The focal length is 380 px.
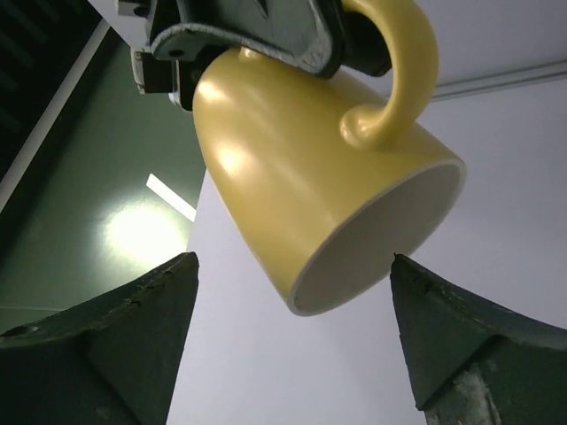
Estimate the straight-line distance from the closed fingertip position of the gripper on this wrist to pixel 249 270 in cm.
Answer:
61.2

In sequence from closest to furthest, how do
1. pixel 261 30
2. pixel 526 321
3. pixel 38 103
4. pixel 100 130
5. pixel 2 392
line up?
pixel 2 392, pixel 526 321, pixel 261 30, pixel 100 130, pixel 38 103

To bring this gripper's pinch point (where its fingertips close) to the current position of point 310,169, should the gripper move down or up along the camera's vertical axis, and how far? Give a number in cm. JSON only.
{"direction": "up", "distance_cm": 3.2}

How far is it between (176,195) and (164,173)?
0.381 feet

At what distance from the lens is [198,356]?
70.7cm

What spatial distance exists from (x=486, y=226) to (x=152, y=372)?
0.63 metres

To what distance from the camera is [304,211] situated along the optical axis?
10.4 cm

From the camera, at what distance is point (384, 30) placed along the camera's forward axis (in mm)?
93

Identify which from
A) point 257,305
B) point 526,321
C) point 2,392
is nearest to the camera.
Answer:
point 2,392

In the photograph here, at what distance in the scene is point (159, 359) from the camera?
4.49 inches

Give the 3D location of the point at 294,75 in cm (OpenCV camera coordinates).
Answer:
(0.4, -4.4, 12.4)

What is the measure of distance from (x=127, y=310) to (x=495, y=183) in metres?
0.69

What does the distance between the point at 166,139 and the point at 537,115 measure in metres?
1.03

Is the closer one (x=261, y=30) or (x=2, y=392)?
(x=2, y=392)

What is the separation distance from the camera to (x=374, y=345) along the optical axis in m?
0.59

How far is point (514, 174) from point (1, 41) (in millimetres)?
1764

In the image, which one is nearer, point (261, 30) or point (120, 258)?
point (261, 30)

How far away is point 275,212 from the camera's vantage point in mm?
109

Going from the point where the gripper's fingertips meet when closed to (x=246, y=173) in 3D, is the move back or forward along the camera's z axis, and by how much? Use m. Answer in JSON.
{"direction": "back", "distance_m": 0.031}

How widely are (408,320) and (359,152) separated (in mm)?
65

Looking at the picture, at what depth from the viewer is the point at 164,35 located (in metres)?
0.16

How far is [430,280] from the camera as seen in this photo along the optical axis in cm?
11.4

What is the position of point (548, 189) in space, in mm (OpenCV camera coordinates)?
(433, -37, 601)

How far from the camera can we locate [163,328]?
117 millimetres

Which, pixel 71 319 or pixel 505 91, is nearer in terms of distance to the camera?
pixel 71 319

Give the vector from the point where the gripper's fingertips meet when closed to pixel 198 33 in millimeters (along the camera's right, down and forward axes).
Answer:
(-36, -90, 1)

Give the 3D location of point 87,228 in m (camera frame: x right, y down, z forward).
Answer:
(-0.614, 0.052, 1.210)
